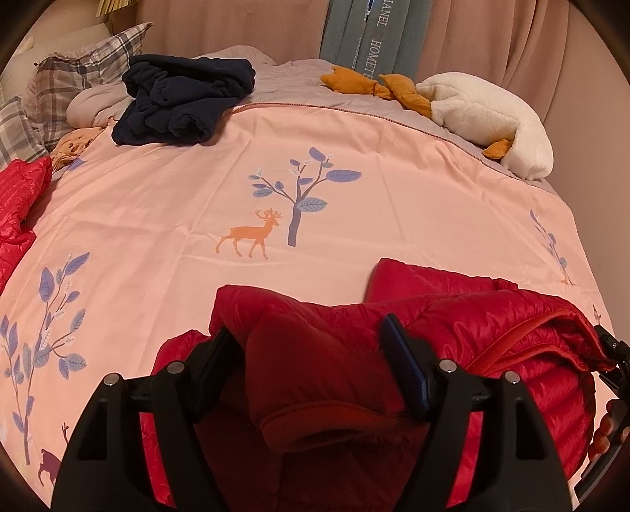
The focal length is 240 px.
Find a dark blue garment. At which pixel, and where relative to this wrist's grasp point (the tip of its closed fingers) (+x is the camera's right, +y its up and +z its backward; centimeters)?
[181,102], offset (-22.7, 30.1, -18.4)

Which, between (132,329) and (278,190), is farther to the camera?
(278,190)

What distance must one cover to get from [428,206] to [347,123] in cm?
21.0

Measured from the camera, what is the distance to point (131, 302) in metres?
0.17

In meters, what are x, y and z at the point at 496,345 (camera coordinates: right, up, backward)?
(0.100, -0.048, -0.097)

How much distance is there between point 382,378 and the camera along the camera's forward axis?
0.08 meters

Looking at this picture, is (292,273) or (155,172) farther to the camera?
(155,172)

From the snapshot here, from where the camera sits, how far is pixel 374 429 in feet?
0.21

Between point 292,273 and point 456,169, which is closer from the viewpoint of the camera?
point 292,273

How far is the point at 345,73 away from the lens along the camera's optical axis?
1.889 feet

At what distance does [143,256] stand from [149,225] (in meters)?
0.05

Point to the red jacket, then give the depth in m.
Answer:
(491, 335), 0.100 m

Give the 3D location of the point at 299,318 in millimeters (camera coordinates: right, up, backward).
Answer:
(-5, -25, -96)

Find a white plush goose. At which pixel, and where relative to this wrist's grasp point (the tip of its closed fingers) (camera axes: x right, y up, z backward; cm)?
[484, 117], offset (44.7, 39.5, -30.5)

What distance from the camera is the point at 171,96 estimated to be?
30.1 centimetres

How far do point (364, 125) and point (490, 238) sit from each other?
300mm

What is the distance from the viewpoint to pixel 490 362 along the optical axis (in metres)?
0.10

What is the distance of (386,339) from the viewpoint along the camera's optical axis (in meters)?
0.10

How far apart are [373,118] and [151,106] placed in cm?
42.2

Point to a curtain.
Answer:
(512,39)

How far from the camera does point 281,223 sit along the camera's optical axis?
26.7 centimetres
